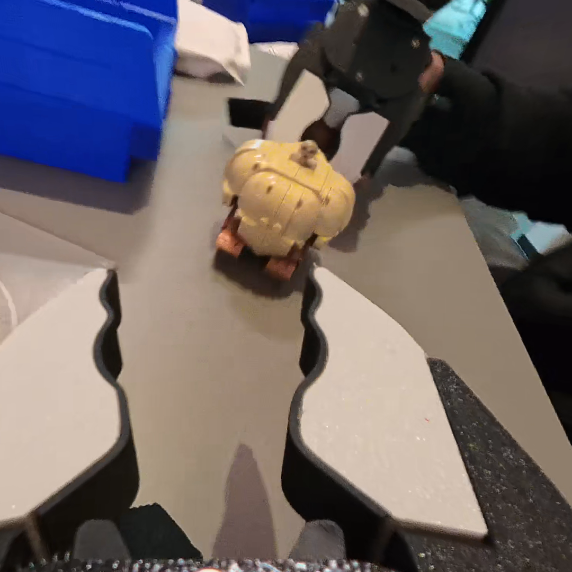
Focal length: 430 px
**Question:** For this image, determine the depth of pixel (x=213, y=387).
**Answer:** Around 8.1 inches.

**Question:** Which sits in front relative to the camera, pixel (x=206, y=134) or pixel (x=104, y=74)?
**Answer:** I'd say pixel (x=104, y=74).

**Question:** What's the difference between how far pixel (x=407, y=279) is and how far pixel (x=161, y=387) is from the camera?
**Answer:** About 5.7 inches further away.

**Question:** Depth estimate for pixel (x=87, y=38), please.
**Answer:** 8.2 inches from the camera.

